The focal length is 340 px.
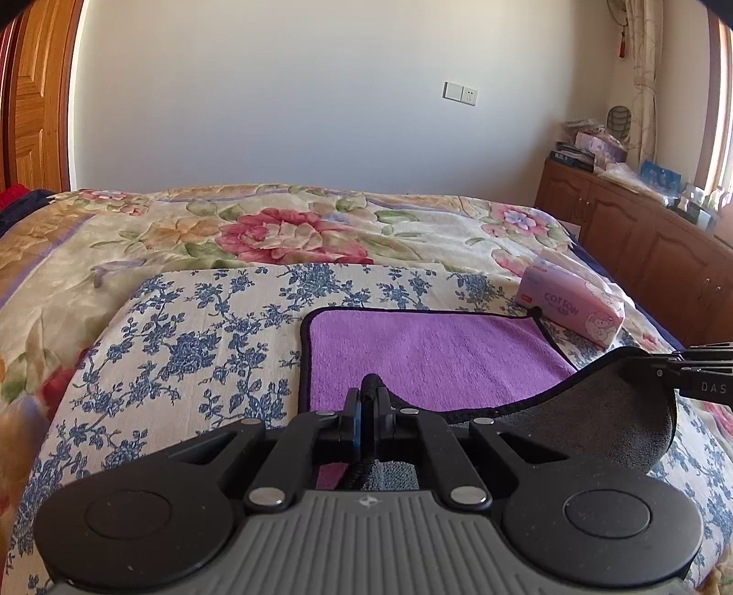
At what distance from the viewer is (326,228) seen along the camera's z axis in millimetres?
624

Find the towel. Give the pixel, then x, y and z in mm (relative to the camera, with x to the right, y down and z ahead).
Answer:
(430, 357), at (55, 37, 308)

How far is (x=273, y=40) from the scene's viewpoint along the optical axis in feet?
3.449

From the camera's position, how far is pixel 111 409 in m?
0.197

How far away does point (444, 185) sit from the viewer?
158.6 centimetres

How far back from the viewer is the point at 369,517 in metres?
0.055

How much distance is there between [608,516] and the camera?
45 mm

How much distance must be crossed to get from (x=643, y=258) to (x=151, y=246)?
60.79 inches

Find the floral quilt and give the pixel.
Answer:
[293, 229]

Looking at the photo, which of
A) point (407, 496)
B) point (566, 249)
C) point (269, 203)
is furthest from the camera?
point (566, 249)

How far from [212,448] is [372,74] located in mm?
1588

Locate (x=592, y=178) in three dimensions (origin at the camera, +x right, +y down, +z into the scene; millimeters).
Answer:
(1037, -646, 1244)

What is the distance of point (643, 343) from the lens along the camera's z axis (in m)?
0.450

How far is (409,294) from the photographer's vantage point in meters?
0.421

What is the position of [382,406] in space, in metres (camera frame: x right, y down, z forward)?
(0.004, 0.031, 0.115)

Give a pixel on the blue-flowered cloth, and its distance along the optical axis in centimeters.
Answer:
(183, 330), 29.3 centimeters

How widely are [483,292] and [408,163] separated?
1245 millimetres

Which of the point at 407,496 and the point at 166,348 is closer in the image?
the point at 407,496

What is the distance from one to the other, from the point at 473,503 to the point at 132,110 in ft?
5.873

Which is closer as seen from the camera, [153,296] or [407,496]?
[407,496]

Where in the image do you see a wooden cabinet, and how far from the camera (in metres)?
(641, 243), 1.015 metres
